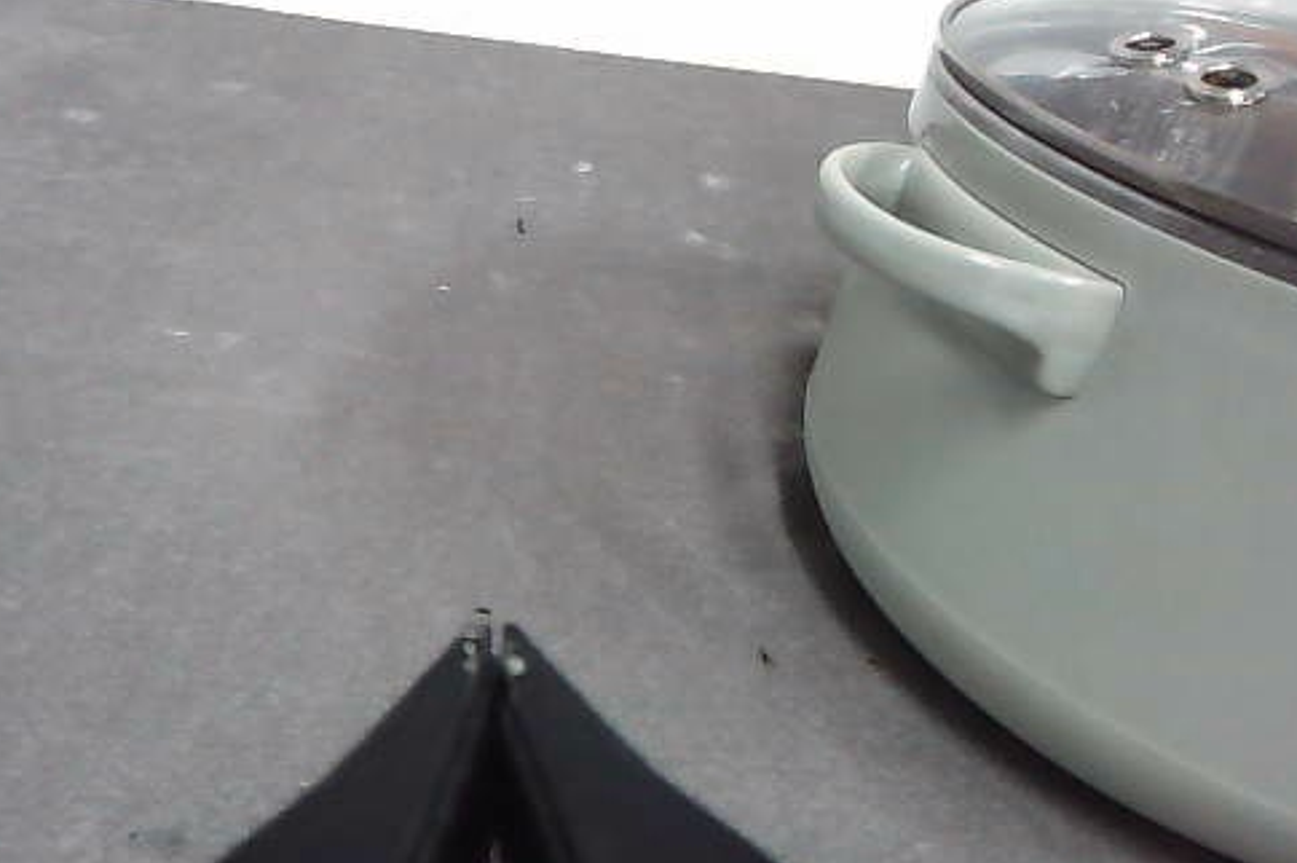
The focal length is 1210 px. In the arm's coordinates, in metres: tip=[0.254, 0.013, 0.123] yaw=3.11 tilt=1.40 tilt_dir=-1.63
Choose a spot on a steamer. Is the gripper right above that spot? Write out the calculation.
Steamer: pixel (1091, 403)
Spot straight below the gripper: below the image
Error right in the image ≈ 0.118 m
Error up in the image ≈ 0.104 m
Image right, in the arm's axes = (cos(yaw), sin(yaw)) = (cos(3.11), sin(3.11)) = (-1.000, 0.032)
Image up, in the arm's axes = (-sin(yaw), cos(yaw)) = (-0.032, -1.000)
Move = error right × image right + error up × image up = 0.118 × (-1.000, 0.032) + 0.104 × (-0.032, -1.000) = (-0.121, -0.100) m
Goal = tip + move = (0.254, 0.013) + (-0.121, -0.100) = (0.133, -0.087) m
Length of the move = √((-0.121)² + (-0.100)²) = 0.157 m
Lined up (within 0.02 m)? 0.157 ≥ 0.02, so no
